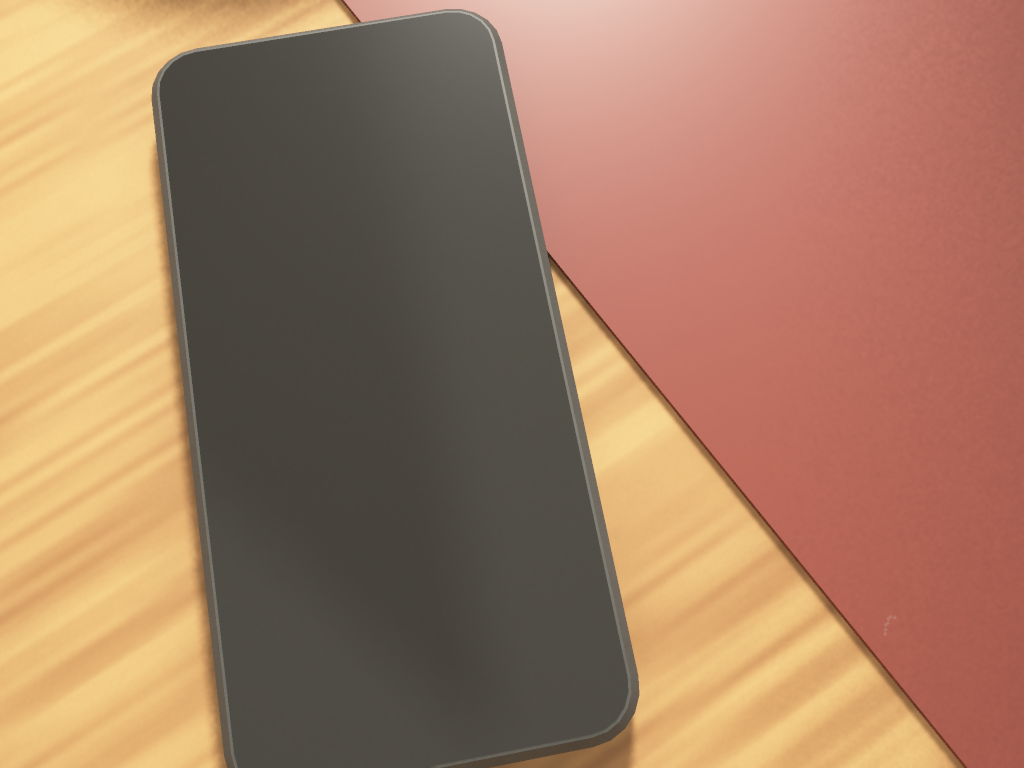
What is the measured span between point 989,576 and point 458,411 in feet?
0.323

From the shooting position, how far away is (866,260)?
0.227 metres

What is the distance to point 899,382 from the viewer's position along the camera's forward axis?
0.719 ft

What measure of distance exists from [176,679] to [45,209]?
0.313 feet

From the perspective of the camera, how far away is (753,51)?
9.46 inches

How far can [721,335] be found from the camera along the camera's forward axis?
0.222m

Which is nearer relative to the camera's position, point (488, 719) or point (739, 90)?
point (488, 719)

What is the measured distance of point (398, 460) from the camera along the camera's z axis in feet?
0.674

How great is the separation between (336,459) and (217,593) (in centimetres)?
3.0

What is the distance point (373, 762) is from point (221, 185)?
0.355ft

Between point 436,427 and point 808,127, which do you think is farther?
point 808,127

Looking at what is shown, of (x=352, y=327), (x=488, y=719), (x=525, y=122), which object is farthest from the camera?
(x=525, y=122)

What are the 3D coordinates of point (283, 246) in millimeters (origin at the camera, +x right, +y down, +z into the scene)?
(-42, -25, 218)

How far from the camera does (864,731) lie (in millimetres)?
202

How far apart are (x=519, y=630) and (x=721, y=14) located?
0.133 metres

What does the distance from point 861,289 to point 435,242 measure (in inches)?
3.22

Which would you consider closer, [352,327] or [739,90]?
[352,327]

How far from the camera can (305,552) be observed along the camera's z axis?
0.658 feet

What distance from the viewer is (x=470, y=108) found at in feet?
0.743

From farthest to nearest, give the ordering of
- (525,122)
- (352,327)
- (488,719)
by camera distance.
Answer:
1. (525,122)
2. (352,327)
3. (488,719)

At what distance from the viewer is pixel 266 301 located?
8.44 inches

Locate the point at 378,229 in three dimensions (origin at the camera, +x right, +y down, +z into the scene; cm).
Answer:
(-2.5, -2.9, 21.9)

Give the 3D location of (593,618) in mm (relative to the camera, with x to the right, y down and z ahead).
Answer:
(14, 39, 198)
